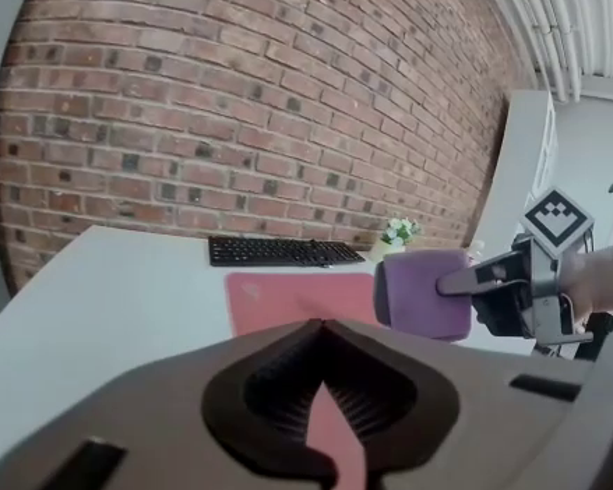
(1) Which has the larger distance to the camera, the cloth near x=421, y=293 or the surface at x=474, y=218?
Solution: The surface at x=474, y=218.
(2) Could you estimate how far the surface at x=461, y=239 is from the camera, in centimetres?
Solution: 122.4 cm.
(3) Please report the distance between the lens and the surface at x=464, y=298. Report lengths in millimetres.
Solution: 228 mm.
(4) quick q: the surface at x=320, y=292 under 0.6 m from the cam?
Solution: Yes.
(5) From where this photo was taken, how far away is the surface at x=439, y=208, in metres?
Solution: 0.961 m.
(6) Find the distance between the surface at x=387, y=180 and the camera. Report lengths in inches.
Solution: 29.0 in.
